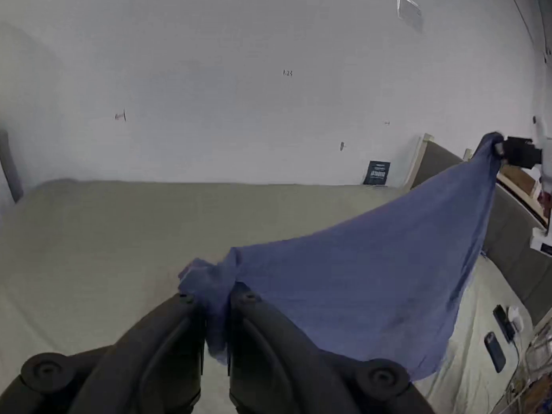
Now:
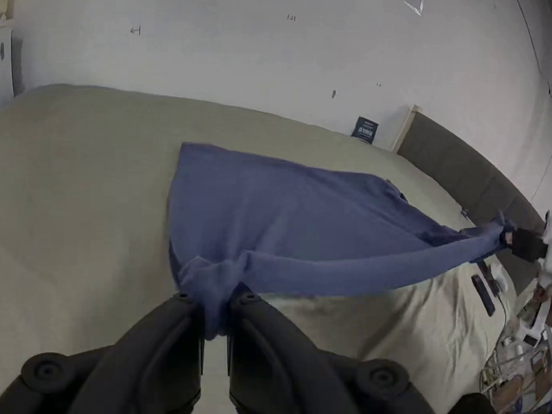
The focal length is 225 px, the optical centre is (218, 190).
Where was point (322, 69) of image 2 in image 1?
[328, 124]
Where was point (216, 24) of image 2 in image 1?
[205, 98]
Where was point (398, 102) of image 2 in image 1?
[407, 134]
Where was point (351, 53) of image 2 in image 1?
[357, 98]
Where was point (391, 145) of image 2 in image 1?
[404, 181]
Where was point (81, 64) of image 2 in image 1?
[71, 157]
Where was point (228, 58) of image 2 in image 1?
[225, 133]
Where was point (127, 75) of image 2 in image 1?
[120, 165]
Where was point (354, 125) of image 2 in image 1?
[366, 172]
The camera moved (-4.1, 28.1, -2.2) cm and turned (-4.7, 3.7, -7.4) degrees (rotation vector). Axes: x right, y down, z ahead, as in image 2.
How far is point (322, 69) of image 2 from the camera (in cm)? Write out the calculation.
Same point in image 1: (328, 124)
Lens distortion: too large to triangulate
Depth ≈ 91.0 cm
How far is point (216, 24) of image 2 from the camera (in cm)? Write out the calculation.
Same point in image 1: (205, 98)
Lens distortion: too large to triangulate
Depth ≈ 77.5 cm
